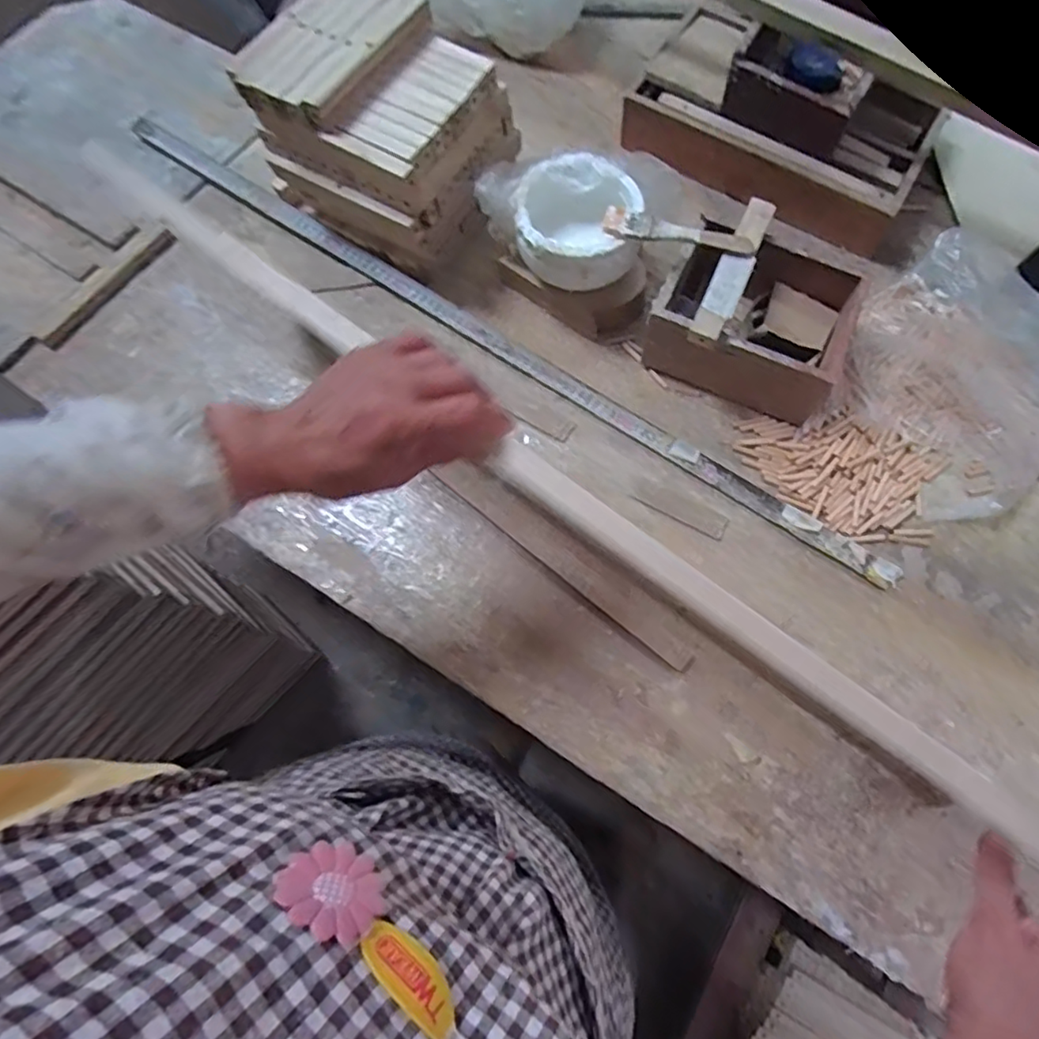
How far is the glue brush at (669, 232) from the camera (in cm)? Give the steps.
Opposite edges: (603, 220), (755, 253)
Actual size across the line of sight: about 14.6 cm
Size in the image = sqrt((755 - 603)^2 + (253 - 220)^2) = 156 px
Focal length: about 600 px
Distance = focal length * actual size / size in the image = 600 * 14.6 / 156 = 56.2 cm
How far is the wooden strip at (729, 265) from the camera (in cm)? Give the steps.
Opposite edges: (765, 200), (704, 339)
Actual size across the line of sight: about 14.3 cm
Size in the image = sqrt((765 - 704)^2 + (339 - 200)^2) = 152 px
Distance = focal length * actual size / size in the image = 600 * 14.3 / 152 = 56.4 cm
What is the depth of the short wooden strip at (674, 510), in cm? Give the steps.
Opposite edges: (632, 487), (725, 530)
Actual size across the line of sight: about 10.2 cm
Size in the image = sqrt((725 - 632)^2 + (530 - 487)^2) = 102 px
Distance = focal length * actual size / size in the image = 600 * 10.2 / 102 = 60.0 cm
